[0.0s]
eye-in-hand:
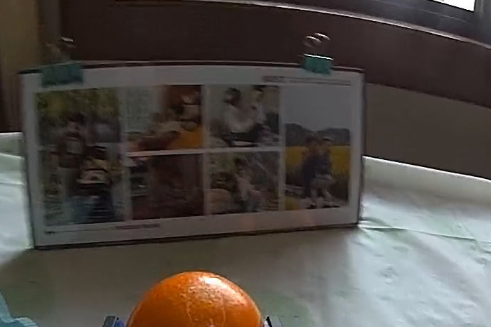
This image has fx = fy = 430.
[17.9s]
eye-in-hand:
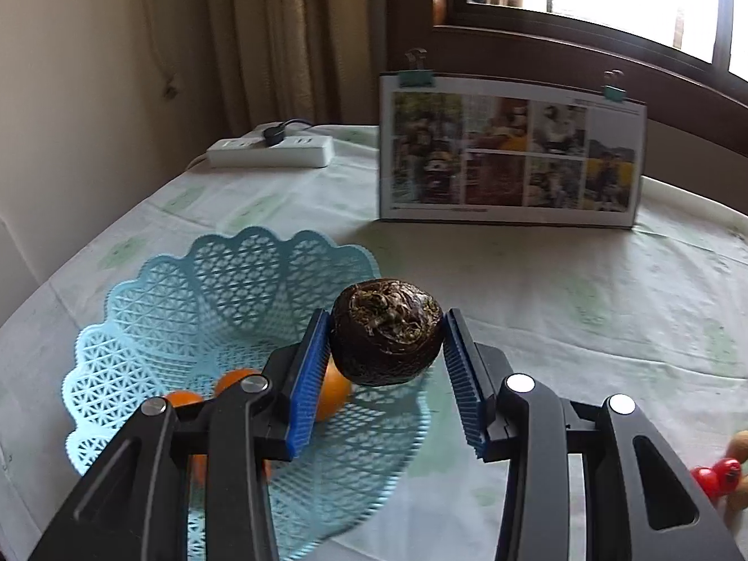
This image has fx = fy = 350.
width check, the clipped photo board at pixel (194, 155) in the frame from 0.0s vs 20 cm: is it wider No.
